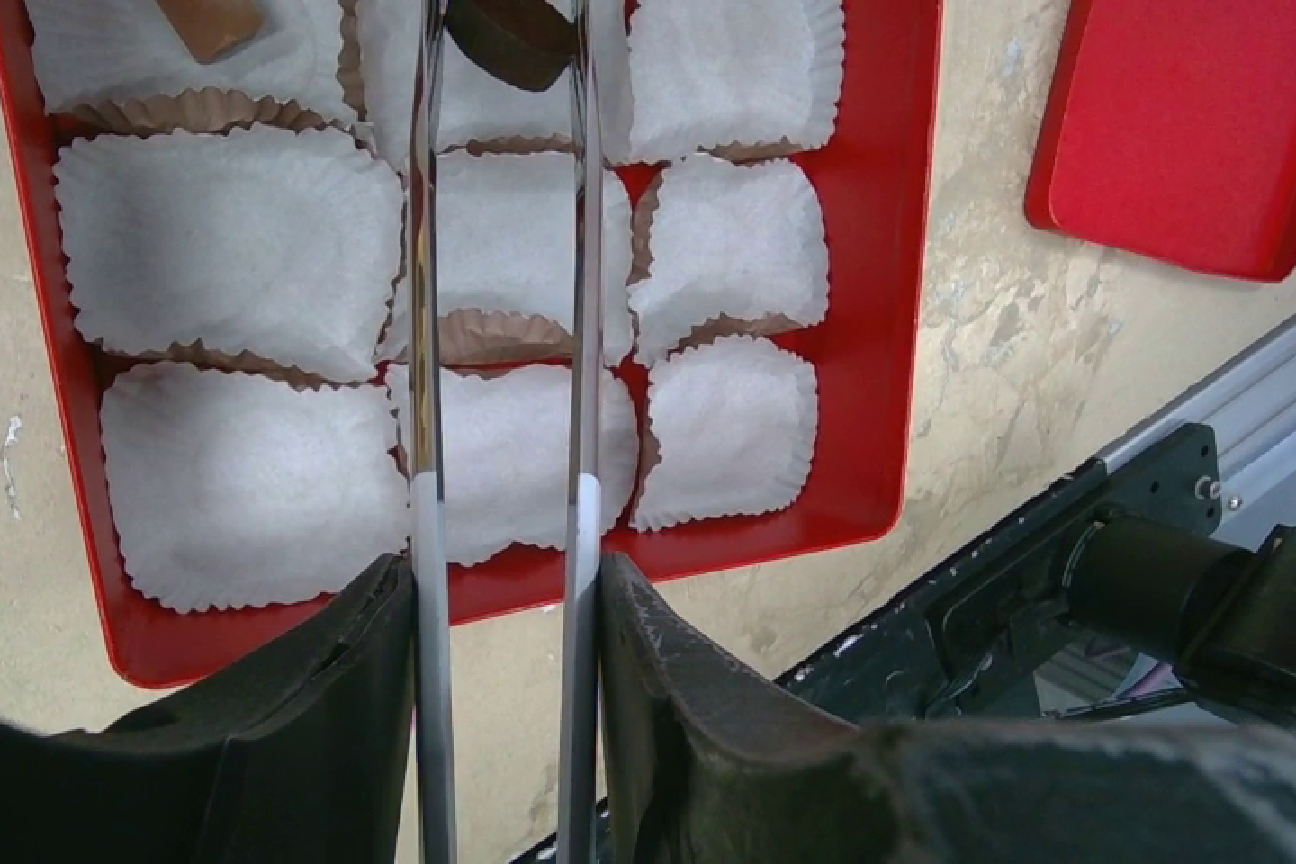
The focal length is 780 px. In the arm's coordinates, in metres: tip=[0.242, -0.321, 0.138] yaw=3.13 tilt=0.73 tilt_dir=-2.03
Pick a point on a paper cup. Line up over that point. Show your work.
Paper cup: pixel (504, 117)
Spot straight below the gripper: (397, 457)
Gap right in the picture: about 0.036 m
Gap up in the picture: about 0.106 m
Picture right, in the arm's axes = (cos(yaw), sin(yaw)) = (cos(3.13), sin(3.13)) = (-1.000, 0.012)
Picture up, in the arm's axes = (-sin(yaw), cos(yaw)) = (-0.012, -1.000)
Move = gap right * picture right + gap up * picture up = 0.036 * (-1.000, 0.012) + 0.106 * (-0.012, -1.000) = (-0.037, -0.106) m
Target = tip + move = (0.242, -0.321) + (-0.037, -0.106) = (0.205, -0.427) m
Distance to move = sqrt((-0.037)^2 + (-0.106)^2) = 0.112 m
Lined up before the move (within 0.02 m)? 0.112 >= 0.02, so no
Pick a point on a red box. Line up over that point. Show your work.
Red box: pixel (877, 360)
Spot straight below the gripper: (397, 457)
Gap right in the picture: about 0.161 m
Gap up in the picture: about 0.031 m
Picture right, in the arm's axes = (cos(yaw), sin(yaw)) = (cos(3.13), sin(3.13)) = (-1.000, 0.012)
Picture up, in the arm's axes = (-sin(yaw), cos(yaw)) = (-0.012, -1.000)
Move = gap right * picture right + gap up * picture up = 0.161 * (-1.000, 0.012) + 0.031 * (-0.012, -1.000) = (-0.161, -0.029) m
Target = tip + move = (0.242, -0.321) + (-0.161, -0.029) = (0.081, -0.350) m
Distance to move = sqrt((-0.161)^2 + (-0.029)^2) = 0.164 m
Lined up before the move (within 0.02 m)? 0.164 >= 0.02, so no
